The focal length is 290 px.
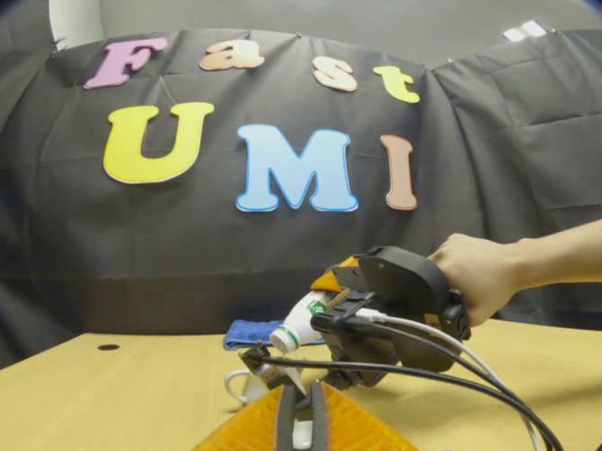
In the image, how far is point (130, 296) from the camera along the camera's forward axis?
680 millimetres

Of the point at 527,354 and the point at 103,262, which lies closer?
the point at 527,354

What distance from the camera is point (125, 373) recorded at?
385mm

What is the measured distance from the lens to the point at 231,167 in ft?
2.721

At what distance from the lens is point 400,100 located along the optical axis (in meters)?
1.140

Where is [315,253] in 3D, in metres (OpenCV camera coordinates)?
(0.043, 0.095, 0.849)

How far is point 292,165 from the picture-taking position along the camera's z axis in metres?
0.889

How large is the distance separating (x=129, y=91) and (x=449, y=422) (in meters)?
1.261

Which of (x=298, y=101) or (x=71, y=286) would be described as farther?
(x=298, y=101)

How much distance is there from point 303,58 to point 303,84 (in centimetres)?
19.9

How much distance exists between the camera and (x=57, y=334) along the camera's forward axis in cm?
58.8

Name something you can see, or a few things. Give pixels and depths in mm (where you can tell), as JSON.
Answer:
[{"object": "teapot lid", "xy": [302, 436]}, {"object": "tilted bottle", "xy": [288, 335]}, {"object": "blue cloth", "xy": [250, 332], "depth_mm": 655}]

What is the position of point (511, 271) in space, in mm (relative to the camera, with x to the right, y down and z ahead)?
(207, 43, 224)

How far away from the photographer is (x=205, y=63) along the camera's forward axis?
897 mm

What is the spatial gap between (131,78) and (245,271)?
918 mm

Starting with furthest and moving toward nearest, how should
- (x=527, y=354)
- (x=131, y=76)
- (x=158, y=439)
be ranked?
1. (x=131, y=76)
2. (x=527, y=354)
3. (x=158, y=439)

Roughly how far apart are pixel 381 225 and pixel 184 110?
0.786 m

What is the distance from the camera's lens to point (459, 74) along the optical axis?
1.113 meters
